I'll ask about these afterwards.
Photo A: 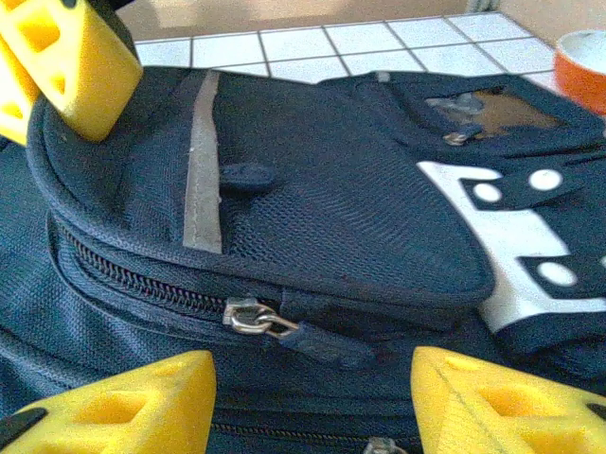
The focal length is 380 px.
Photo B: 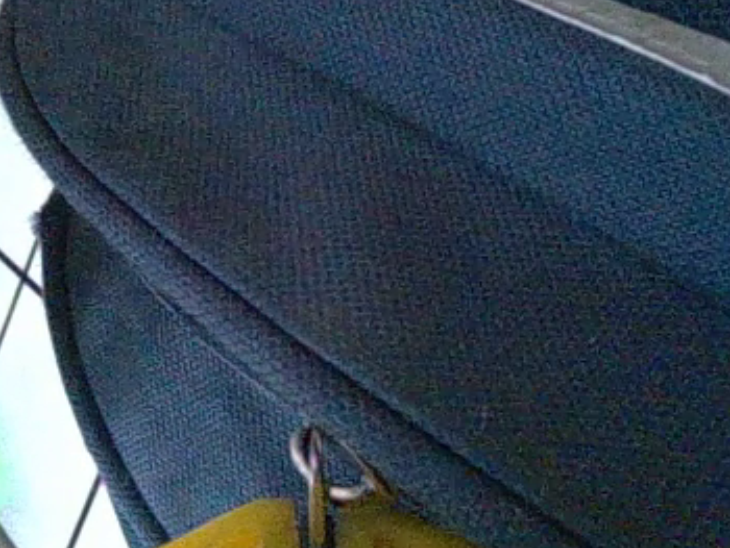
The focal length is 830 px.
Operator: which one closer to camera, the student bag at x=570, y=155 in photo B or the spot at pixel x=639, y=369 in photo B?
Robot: The spot at pixel x=639, y=369 in photo B is closer.
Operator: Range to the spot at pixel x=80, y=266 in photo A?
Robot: About 3.8 in from the camera.
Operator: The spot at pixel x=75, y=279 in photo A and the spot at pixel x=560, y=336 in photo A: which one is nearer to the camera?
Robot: The spot at pixel x=75, y=279 in photo A is nearer.
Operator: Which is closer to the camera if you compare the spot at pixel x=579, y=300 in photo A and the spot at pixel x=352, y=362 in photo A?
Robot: Going with the spot at pixel x=352, y=362 in photo A.
